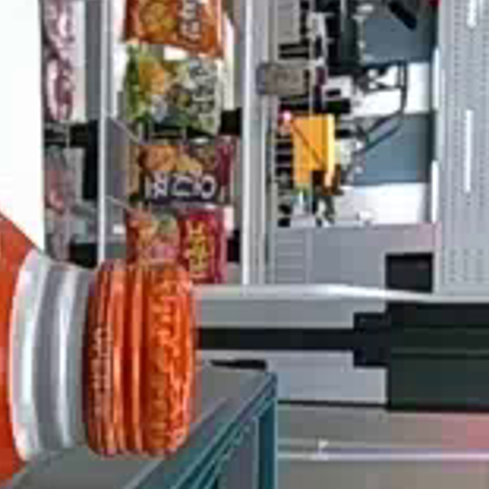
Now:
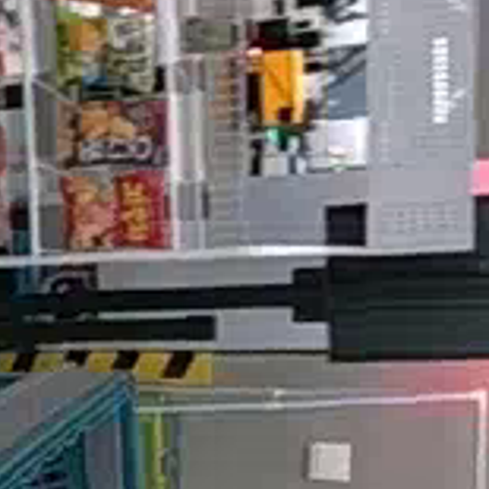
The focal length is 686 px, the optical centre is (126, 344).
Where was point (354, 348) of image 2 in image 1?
[414, 397]
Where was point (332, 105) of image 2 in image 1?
[358, 172]
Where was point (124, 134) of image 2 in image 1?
[190, 172]
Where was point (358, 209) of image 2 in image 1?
[423, 257]
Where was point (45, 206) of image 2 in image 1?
[110, 238]
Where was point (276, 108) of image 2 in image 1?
[308, 170]
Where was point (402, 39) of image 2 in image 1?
[473, 90]
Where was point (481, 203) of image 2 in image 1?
out of view
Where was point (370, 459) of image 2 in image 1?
out of view
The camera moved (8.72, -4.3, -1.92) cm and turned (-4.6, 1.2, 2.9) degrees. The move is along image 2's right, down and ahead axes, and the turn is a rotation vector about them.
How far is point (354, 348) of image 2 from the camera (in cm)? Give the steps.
Same point in image 1: (414, 397)
Lens distortion: small
With the camera's turn undone = (414, 397) rotated by (4.6, -1.2, -2.9) degrees = (398, 328)
Shift in x = 398 - 354 = 44 px
Pixels from centre = 398 - 126 = 272 px
Depth = (focal length · move right - pixels from centre · move ahead) / shift = (686 · 8.72 - 272 · (-1.92)) / 44 = (5981.92 - (-522.24)) / 44 = 6504.16 / 44 = 147.8 cm
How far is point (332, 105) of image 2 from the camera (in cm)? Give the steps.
Same point in image 1: (358, 172)
Lens distortion: small
With the camera's turn undone = (358, 172) rotated by (4.6, -1.2, -2.9) degrees = (337, 102)
Shift in x = 337 - 332 = 5 px, too small to triangulate
Depth by eye ≈ 742.4 cm
